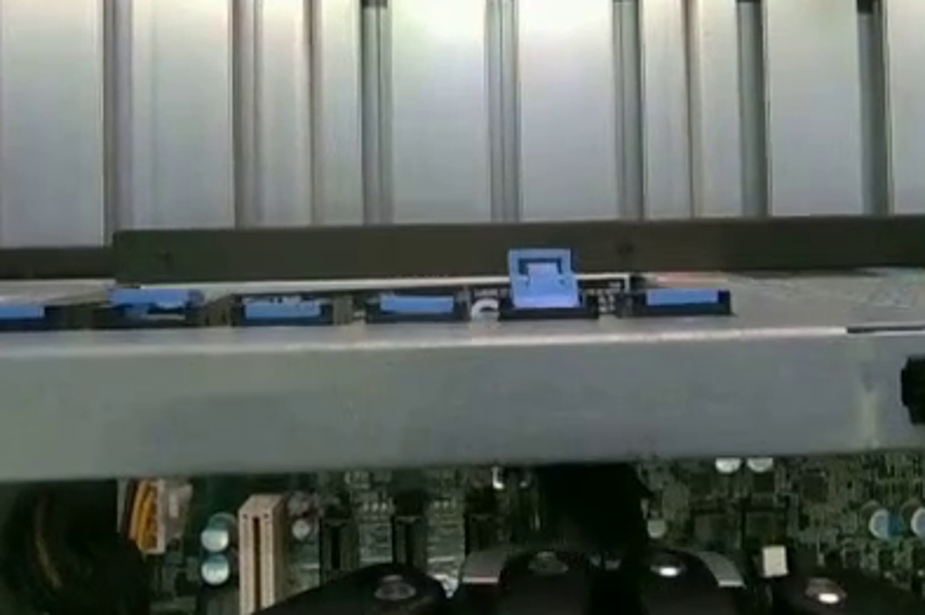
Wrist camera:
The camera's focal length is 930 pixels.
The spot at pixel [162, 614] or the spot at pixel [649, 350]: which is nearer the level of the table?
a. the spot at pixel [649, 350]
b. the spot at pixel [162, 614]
b

